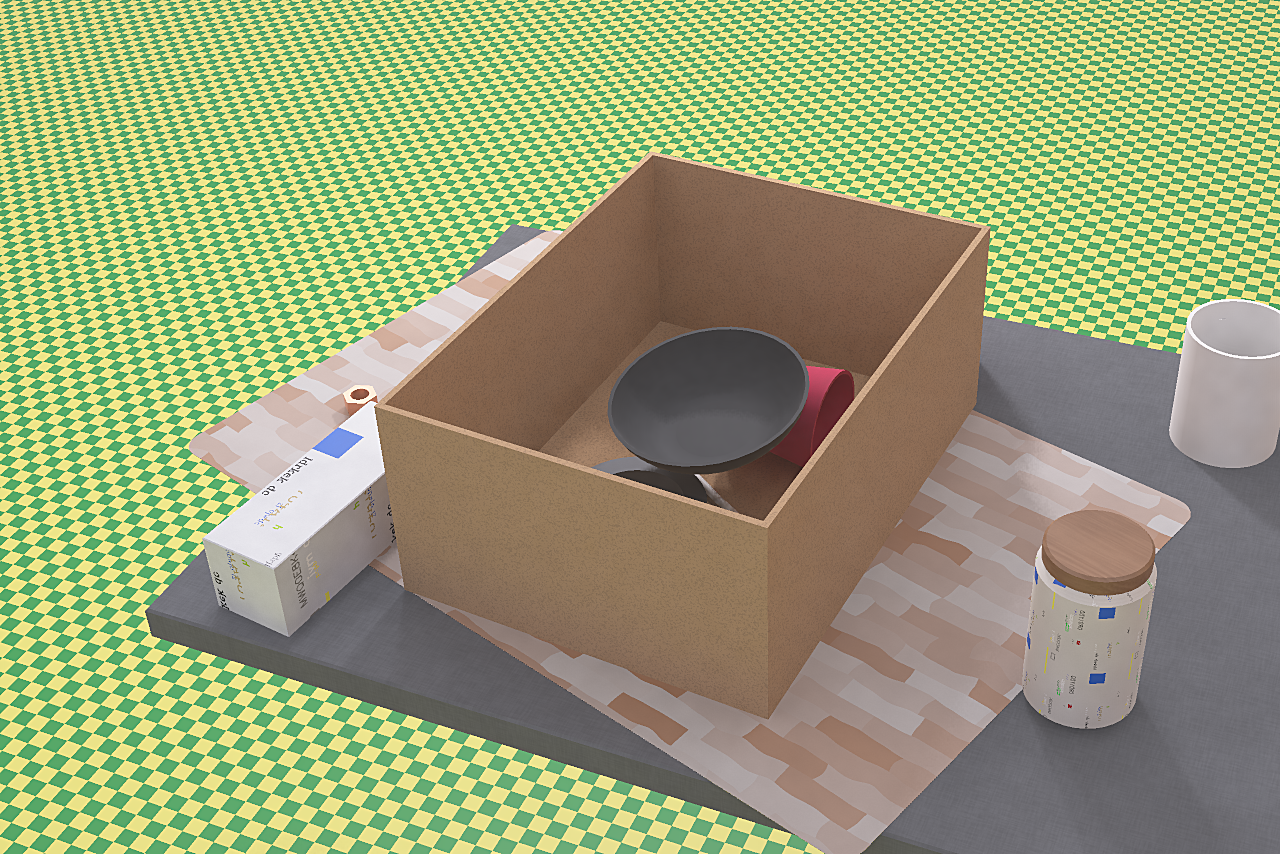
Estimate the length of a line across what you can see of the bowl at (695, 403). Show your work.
True span: about 15.5 cm
Opposite edges: (610, 425), (808, 376)
Span in the image = sqrt((808 - 610)^2 + (425 - 376)^2) = 204 px
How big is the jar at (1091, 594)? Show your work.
True span: about 14.7 cm
Opposite edges: (1069, 726), (1105, 511)
Span in the image = sqrt((1105 - 1069)^2 + (726 - 511)^2) = 218 px
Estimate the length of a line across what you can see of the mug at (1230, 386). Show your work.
True span: about 13.3 cm
Opposite edges: (1218, 466), (1245, 300)
Span in the image = sqrt((1245 - 1218)^2 + (466 - 300)^2) = 168 px
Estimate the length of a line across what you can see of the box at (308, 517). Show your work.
True span: about 9.2 cm
Opposite edges: (276, 478), (355, 574)
Span in the image = sqrt((355 - 276)^2 + (574 - 478)^2) = 124 px
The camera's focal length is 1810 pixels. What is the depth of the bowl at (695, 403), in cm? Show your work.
Depth = focal length * true span / span in the image = 1810 * 15.5 / 204 = 137.5 cm
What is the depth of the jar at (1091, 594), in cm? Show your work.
Depth = focal length * true span / span in the image = 1810 * 14.7 / 218 = 122.1 cm
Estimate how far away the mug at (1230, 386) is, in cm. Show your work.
Depth = focal length * true span / span in the image = 1810 * 13.3 / 168 = 143.3 cm
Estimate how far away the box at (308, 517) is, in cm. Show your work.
Depth = focal length * true span / span in the image = 1810 * 9.2 / 124 = 134.3 cm
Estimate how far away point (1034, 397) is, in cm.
150.6
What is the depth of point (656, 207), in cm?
154.6
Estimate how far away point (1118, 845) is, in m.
1.128
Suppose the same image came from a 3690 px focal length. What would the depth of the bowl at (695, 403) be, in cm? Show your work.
Depth = focal length * true span / span in the image = 3690 * 15.5 / 204 = 280.4 cm
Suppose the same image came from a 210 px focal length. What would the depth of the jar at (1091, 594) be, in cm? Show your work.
Depth = focal length * true span / span in the image = 210 * 14.7 / 218 = 14.2 cm
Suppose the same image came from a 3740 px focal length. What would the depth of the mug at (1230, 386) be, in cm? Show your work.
Depth = focal length * true span / span in the image = 3740 * 13.3 / 168 = 296.1 cm
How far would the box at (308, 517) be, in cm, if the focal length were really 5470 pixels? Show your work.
Depth = focal length * true span / span in the image = 5470 * 9.2 / 124 = 405.8 cm
